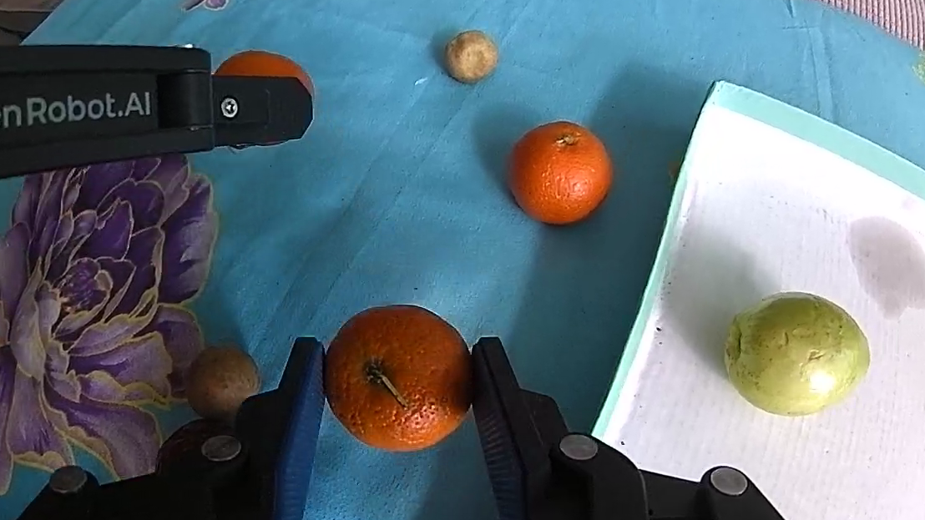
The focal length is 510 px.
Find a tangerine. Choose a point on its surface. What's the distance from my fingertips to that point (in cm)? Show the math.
Where the fingertips would meet: pixel (396, 362), depth ≈ 12.9 cm
Tangerine: pixel (396, 364), depth ≈ 10.8 cm
Forward = object depth - fingertip depth = 10.8 - 12.9 = -2.1 cm
Right of the fingertips ≈ 0.0 cm
Down from the fingertips ≈ -0.5 cm
Distance = sqrt(forward^2 + right^2 + down^2) = sqrt((-2.1)^2 + 0.0^2 + (-0.5)^2) = 2.2 cm
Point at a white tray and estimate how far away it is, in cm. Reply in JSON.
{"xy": [781, 202], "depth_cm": 16.7}
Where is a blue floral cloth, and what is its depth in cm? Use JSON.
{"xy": [95, 278], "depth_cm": 20.3}
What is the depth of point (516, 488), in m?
0.07
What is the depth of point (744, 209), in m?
0.17
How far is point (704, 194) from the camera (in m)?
0.18
